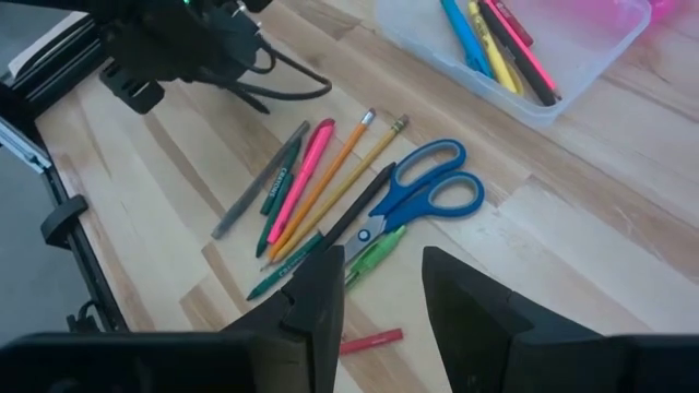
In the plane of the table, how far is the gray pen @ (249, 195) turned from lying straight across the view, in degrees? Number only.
51
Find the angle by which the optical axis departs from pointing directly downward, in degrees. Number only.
28
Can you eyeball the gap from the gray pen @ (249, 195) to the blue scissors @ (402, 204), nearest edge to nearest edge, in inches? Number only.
4.4
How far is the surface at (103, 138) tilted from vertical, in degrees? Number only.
90
